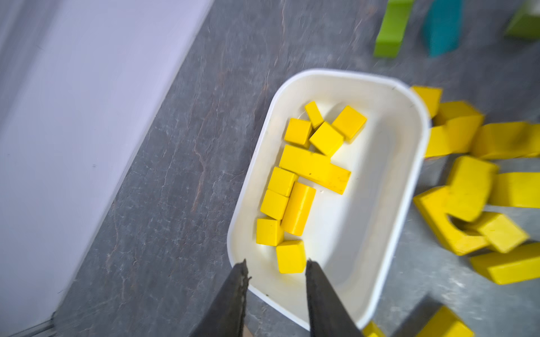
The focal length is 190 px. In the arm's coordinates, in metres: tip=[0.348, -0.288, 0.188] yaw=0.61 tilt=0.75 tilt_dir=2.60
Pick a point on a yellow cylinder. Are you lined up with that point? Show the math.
Yellow cylinder: at (302, 194)
Spot straight below the gripper: (317, 231)
Offset right in the image ≈ -0.012 m
Offset up in the image ≈ 0.045 m
Image right, in the arm's axes = (cos(yaw), sin(yaw)) = (cos(0.61), sin(0.61)) = (0.820, 0.573)
Image up, in the arm's axes = (-sin(yaw), cos(yaw)) = (-0.573, 0.820)
Move = offset right × image right + offset up × image up = -0.012 × (0.820, 0.573) + 0.045 × (-0.573, 0.820) = (-0.036, 0.030) m
Target = tip + move = (0.348, -0.288) + (-0.036, 0.030) = (0.312, -0.258) m
Length of the move = √((-0.036)² + 0.030²) = 0.047 m
Lined up (within 0.02 m)? 0.047 ≥ 0.02, so no
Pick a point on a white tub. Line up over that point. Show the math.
White tub: at (355, 221)
Spot straight below the gripper: (317, 231)
Offset right in the image ≈ 0.047 m
Offset up in the image ≈ 0.013 m
Image right, in the arm's axes = (cos(yaw), sin(yaw)) = (cos(0.61), sin(0.61)) = (0.820, 0.573)
Image up, in the arm's axes = (-sin(yaw), cos(yaw)) = (-0.573, 0.820)
Move = offset right × image right + offset up × image up = 0.047 × (0.820, 0.573) + 0.013 × (-0.573, 0.820) = (0.031, 0.038) m
Target = tip + move = (0.348, -0.288) + (0.031, 0.038) = (0.379, -0.250) m
Length of the move = √(0.031² + 0.038²) = 0.049 m
Lined up before moving (within 0.02 m)? 0.049 ≥ 0.02, so no
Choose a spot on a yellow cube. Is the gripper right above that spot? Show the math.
Yellow cube: at (289, 250)
Spot straight below the gripper: (317, 231)
Offset right in the image ≈ -0.030 m
Offset up in the image ≈ -0.019 m
Image right, in the arm's axes = (cos(yaw), sin(yaw)) = (cos(0.61), sin(0.61)) = (0.820, 0.573)
Image up, in the arm's axes = (-sin(yaw), cos(yaw)) = (-0.573, 0.820)
Move = offset right × image right + offset up × image up = -0.030 × (0.820, 0.573) + (-0.019) × (-0.573, 0.820) = (-0.014, -0.033) m
Target = tip + move = (0.348, -0.288) + (-0.014, -0.033) = (0.334, -0.321) m
Length of the move = √((-0.014)² + (-0.033)²) = 0.036 m
Lined up (within 0.02 m)? 0.036 ≥ 0.02, so no
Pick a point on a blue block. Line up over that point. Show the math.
Blue block: at (441, 29)
Spot straight below the gripper: (317, 231)
Offset right in the image ≈ 0.155 m
Offset up in the image ≈ 0.219 m
Image right, in the arm's axes = (cos(yaw), sin(yaw)) = (cos(0.61), sin(0.61)) = (0.820, 0.573)
Image up, in the arm's axes = (-sin(yaw), cos(yaw)) = (-0.573, 0.820)
Move = offset right × image right + offset up × image up = 0.155 × (0.820, 0.573) + 0.219 × (-0.573, 0.820) = (0.002, 0.268) m
Target = tip + move = (0.348, -0.288) + (0.002, 0.268) = (0.350, -0.020) m
Length of the move = √(0.002² + 0.268²) = 0.268 m
Lined up before moving (within 0.02 m)? 0.268 ≥ 0.02, so no
